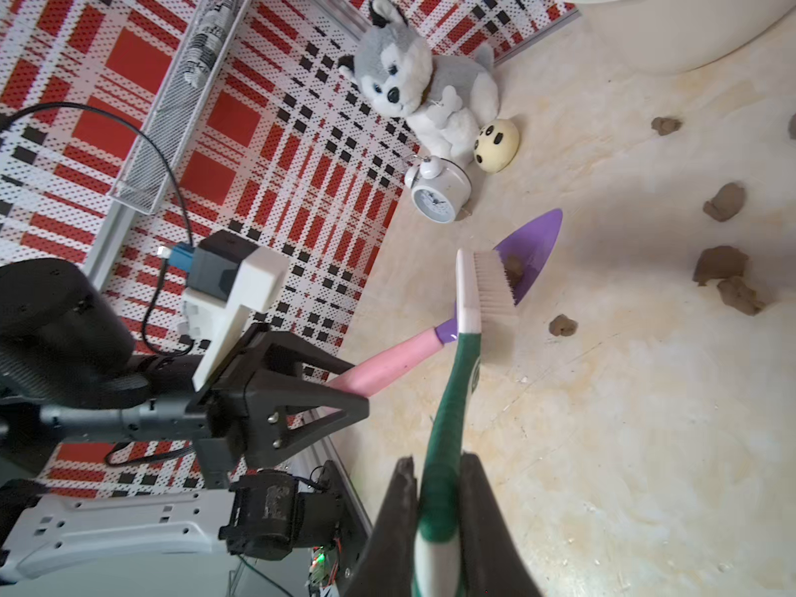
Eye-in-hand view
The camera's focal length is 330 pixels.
<question>depth from camera for the small yellow ball near (496, 144)</question>
<answer>45.6 cm</answer>
<question>How wide is the small yellow ball near (496, 144), for grasping purposes?</question>
<answer>5.7 cm</answer>
